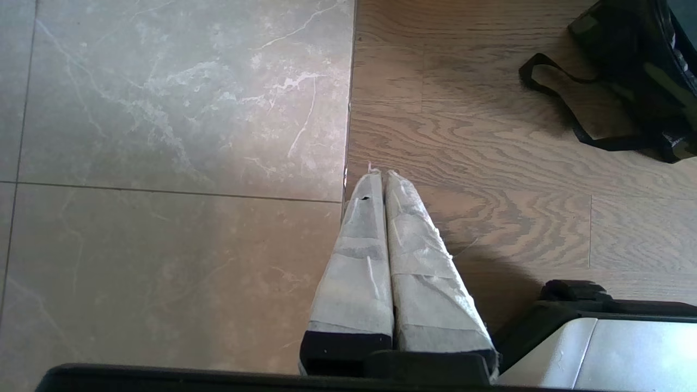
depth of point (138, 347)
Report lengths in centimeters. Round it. Somewhere near 62 cm.
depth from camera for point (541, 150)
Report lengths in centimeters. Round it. Close to 63 cm.
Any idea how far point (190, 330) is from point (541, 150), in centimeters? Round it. About 70 cm, straight-line.
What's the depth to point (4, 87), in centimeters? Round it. Close to 66 cm.
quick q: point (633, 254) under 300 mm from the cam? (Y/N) N
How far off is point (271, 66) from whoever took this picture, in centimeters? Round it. Maybe 65 cm.
